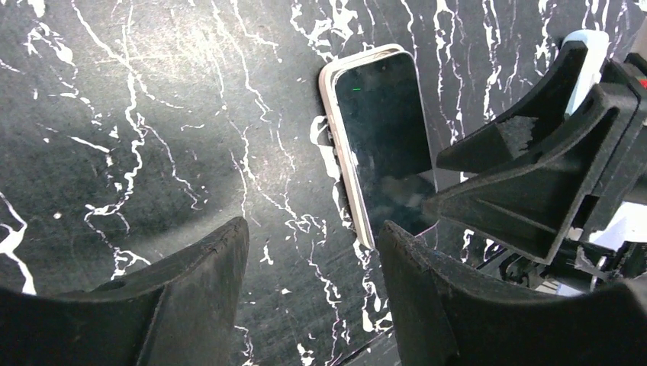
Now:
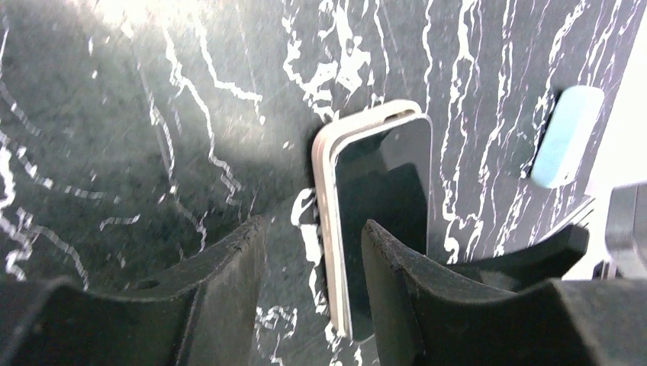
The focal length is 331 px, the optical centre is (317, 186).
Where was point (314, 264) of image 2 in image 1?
[335, 180]
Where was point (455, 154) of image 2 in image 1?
[453, 95]
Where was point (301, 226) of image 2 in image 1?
[319, 145]
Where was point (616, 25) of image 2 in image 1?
out of view
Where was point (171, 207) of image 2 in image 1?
[223, 119]
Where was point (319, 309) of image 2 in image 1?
[345, 224]
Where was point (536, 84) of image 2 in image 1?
[530, 32]
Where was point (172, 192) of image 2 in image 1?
[223, 109]
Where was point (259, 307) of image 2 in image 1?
[293, 211]
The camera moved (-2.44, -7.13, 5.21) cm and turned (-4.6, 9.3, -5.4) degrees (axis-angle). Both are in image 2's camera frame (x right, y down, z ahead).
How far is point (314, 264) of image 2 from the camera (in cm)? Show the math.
Match in image 1: (335, 180)
Lens distortion: small
Corrected for the turn = (335, 180) rotated by (4.6, -9.3, 5.4) degrees = (283, 152)
Shift in y = 152 - 264 = -112 px
Pixels from centre = 152 - 186 = -34 px
Depth = (focal length * move down - pixels from centre * move ahead) / shift = (331 * (-7.13) - (-34) * 5.21) / (-112) = (-2360.03 - (-177.14)) / (-112) = -2182.89 / (-112) = 19.5 cm
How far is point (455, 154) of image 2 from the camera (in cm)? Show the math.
Match in image 1: (453, 95)
Lens distortion: small
Corrected for the turn = (453, 95) rotated by (4.6, -9.3, 5.4) degrees = (405, 82)
Shift in y = 82 - 154 = -72 px
Pixels from centre = 82 - 186 = -104 px
Depth = (focal length * move down - pixels from centre * move ahead) / shift = (331 * (-7.13) - (-104) * 5.21) / (-72) = (-2360.03 - (-541.84)) / (-72) = -1818.19 / (-72) = 25.3 cm
